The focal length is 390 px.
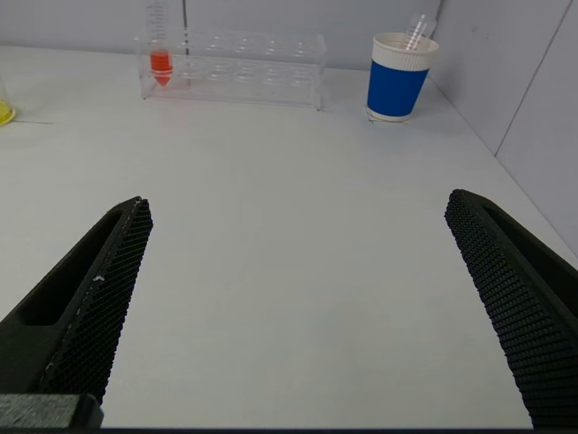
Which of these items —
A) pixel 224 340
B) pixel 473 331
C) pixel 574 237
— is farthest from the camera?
pixel 574 237

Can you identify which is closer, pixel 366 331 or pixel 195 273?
pixel 366 331

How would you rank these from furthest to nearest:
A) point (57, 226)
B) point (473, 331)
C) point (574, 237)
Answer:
point (574, 237)
point (57, 226)
point (473, 331)

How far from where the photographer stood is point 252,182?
0.378m

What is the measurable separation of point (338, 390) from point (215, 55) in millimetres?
588

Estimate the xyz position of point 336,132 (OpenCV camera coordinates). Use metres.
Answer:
(0.056, -0.102, 0.477)

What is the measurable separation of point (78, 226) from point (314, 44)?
0.490 m

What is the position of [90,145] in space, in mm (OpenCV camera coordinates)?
(-210, -75, 404)

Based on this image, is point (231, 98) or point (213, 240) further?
point (231, 98)

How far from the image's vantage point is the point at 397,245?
32.6 centimetres

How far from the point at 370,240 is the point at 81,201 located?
0.251 meters

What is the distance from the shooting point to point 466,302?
283 mm

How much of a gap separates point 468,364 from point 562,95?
0.271m

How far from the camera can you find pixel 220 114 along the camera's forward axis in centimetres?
48.9

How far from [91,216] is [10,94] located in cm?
30.0

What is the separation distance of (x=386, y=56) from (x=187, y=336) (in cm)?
38.3

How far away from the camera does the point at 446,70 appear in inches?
23.75

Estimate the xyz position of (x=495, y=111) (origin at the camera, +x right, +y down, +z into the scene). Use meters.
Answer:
(0.240, -0.123, 0.470)

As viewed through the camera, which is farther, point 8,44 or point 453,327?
point 8,44

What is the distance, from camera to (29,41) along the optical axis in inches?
24.97

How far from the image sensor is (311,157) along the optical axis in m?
0.425

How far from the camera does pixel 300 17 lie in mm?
626

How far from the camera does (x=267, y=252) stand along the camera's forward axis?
305 mm
